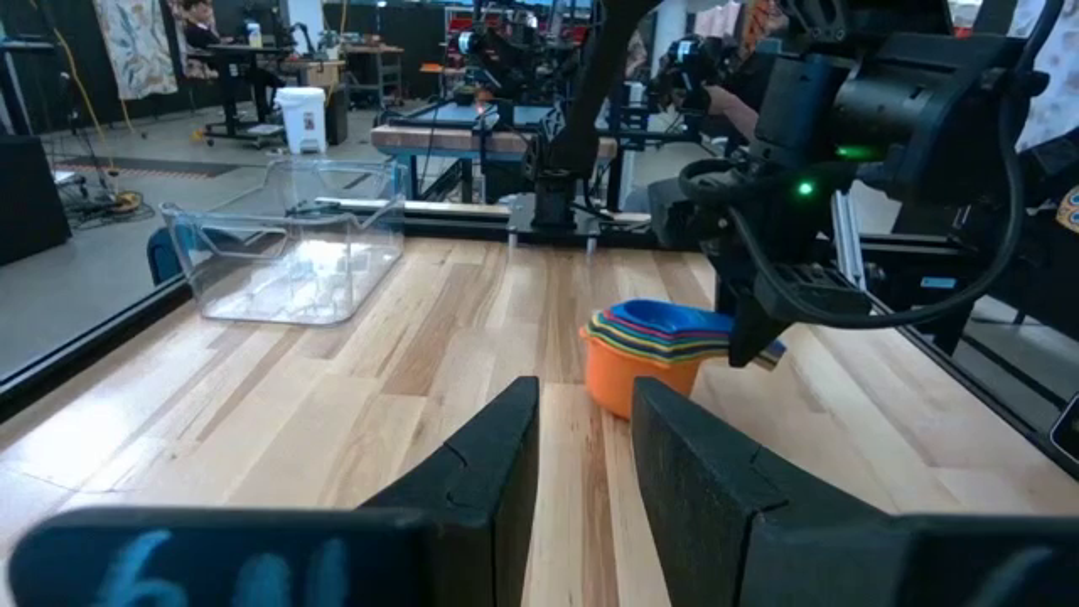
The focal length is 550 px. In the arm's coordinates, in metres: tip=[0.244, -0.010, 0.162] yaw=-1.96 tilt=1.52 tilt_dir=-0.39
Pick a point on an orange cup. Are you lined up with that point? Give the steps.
Orange cup: at (612, 368)
Spot straight below the gripper: below the image
Offset right in the image ≈ 0.043 m
Offset up in the image ≈ 0.246 m
Image right, in the arm's axes = (cos(yaw), sin(yaw)) = (cos(-1.96), sin(-1.96)) = (-0.379, -0.925)
Image up, in the arm's axes = (-sin(yaw), cos(yaw)) = (0.925, -0.379)
Move = offset right * image right + offset up * image up = 0.043 * (-0.379, -0.925) + 0.246 * (0.925, -0.379) = (0.211, -0.133) m
Target = tip + move = (0.244, -0.010) + (0.211, -0.133) = (0.455, -0.143) m
Length of the move = sqrt(0.211^2 + (-0.133)^2) = 0.249 m
Lined up (within 0.02 m)? 0.249 >= 0.02, so no
